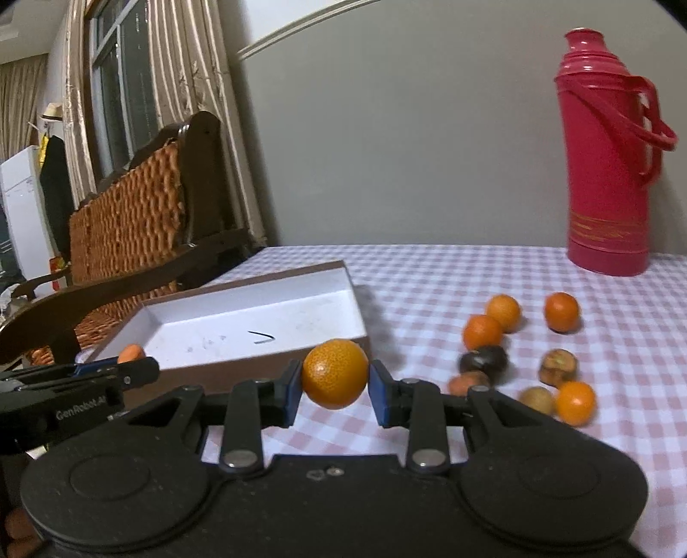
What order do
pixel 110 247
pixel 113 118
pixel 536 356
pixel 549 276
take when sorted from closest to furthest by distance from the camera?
pixel 536 356
pixel 549 276
pixel 110 247
pixel 113 118

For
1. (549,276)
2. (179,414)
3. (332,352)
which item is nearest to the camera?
(179,414)

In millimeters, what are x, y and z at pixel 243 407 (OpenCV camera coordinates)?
(-25, 31, 79)

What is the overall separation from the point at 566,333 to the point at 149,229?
3.128 ft

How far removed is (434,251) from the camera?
557 millimetres

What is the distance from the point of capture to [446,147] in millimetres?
533

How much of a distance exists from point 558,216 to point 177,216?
2.717 feet

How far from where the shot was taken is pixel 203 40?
2.055 feet

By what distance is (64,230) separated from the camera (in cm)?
157.7

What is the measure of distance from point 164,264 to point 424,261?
1.663 ft

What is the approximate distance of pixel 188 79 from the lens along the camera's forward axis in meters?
0.687

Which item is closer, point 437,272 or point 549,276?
point 549,276

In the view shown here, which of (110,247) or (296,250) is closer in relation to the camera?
(296,250)

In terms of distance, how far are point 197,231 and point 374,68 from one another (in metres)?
0.549

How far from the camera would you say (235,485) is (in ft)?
0.160

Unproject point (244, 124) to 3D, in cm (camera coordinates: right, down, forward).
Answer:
(-24.5, -45.1, 75.6)

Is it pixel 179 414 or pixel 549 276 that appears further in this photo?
pixel 549 276

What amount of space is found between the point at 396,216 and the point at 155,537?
66.6 cm

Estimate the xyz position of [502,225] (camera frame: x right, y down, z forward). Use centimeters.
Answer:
(31.3, -12.5, 53.5)

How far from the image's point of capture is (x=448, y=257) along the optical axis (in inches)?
20.40

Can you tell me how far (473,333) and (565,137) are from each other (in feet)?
1.198

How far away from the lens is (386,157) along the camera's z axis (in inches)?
23.88

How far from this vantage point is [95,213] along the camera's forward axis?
1.141 metres
